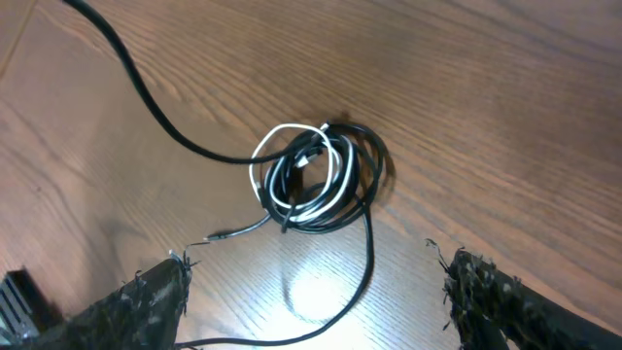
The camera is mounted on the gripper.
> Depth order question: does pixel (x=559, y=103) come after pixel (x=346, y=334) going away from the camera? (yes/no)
no
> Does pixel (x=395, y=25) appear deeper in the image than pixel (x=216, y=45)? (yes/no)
no
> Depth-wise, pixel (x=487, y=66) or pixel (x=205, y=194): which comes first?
pixel (x=487, y=66)
